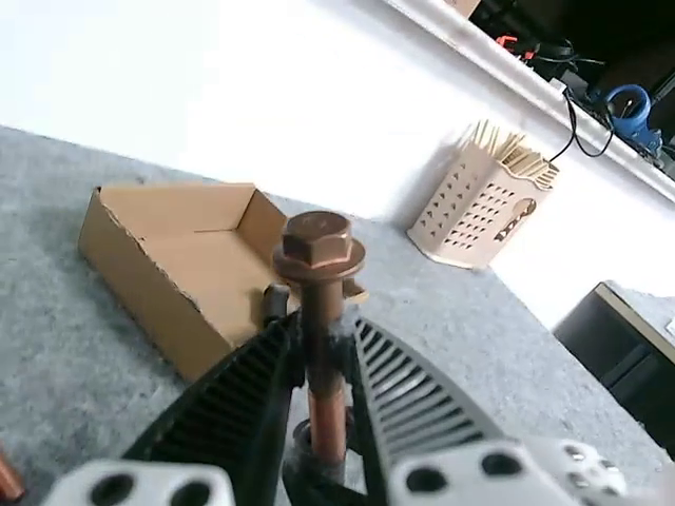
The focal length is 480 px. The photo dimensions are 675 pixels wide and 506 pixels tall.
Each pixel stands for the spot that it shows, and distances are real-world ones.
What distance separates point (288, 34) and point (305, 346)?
0.406m

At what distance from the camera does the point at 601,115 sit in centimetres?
72.3

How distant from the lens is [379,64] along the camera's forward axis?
1.671 feet

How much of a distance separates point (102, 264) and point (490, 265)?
67.0 centimetres

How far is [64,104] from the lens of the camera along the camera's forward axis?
0.410 meters

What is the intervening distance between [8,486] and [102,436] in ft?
0.148

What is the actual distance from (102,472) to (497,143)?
0.660 metres

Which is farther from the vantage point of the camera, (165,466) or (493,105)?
(493,105)

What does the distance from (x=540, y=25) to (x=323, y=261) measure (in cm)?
71.0

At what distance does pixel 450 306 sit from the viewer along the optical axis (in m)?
0.566

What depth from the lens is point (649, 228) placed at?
1.001 metres

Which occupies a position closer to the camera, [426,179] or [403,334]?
[403,334]

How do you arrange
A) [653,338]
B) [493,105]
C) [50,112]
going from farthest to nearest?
1. [653,338]
2. [493,105]
3. [50,112]

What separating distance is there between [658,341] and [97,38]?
1.153m

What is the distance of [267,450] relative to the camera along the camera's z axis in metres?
0.090

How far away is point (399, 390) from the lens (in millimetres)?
95

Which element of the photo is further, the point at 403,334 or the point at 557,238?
the point at 557,238

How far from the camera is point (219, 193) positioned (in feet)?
1.316

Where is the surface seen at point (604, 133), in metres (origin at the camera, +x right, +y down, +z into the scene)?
(0.393, -0.176, 0.701)

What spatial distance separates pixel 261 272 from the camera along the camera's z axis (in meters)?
0.413

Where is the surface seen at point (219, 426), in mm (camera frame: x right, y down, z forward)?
(-22, 33, 89)

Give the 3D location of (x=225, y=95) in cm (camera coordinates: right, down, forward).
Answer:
(-10.9, -15.3, 46.2)

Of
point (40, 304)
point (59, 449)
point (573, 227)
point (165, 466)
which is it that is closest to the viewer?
point (165, 466)
